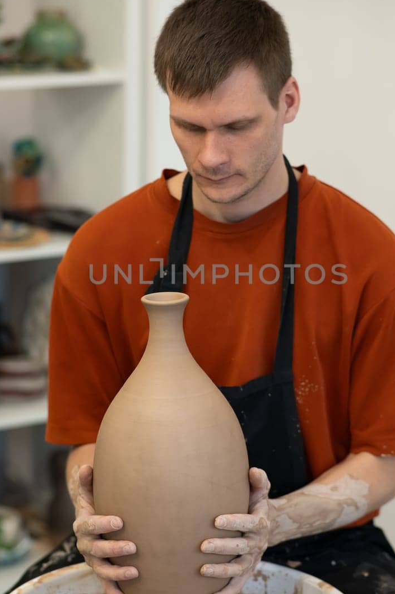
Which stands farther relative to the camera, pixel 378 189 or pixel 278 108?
pixel 378 189

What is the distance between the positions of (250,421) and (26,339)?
4.91 ft

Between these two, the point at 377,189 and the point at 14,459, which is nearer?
the point at 377,189

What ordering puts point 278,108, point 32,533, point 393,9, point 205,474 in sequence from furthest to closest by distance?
point 32,533, point 393,9, point 278,108, point 205,474

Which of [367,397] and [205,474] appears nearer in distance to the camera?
[205,474]

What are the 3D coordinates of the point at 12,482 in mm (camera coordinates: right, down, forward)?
(-549, 548, 3402)

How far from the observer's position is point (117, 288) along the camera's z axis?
1.69 meters

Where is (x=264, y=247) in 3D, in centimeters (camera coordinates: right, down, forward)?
(10, -7, 165)

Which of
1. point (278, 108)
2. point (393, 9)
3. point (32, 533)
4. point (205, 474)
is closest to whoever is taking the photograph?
point (205, 474)

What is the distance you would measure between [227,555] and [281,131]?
0.59 meters

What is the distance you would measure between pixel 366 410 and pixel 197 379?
0.39m

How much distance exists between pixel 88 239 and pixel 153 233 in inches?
3.8

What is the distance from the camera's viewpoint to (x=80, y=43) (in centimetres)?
295

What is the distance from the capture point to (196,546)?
1.33 metres

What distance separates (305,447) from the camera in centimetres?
168

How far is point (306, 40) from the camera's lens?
102 inches

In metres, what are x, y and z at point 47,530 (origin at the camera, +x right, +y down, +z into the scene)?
(-0.40, 0.62, 3.07)

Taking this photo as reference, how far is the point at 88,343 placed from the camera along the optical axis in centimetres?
173

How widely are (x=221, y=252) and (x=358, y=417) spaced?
0.31 metres

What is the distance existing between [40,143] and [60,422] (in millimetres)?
1588

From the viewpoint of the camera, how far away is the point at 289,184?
5.48 ft

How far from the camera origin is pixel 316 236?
1.66 m

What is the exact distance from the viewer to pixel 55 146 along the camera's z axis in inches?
122
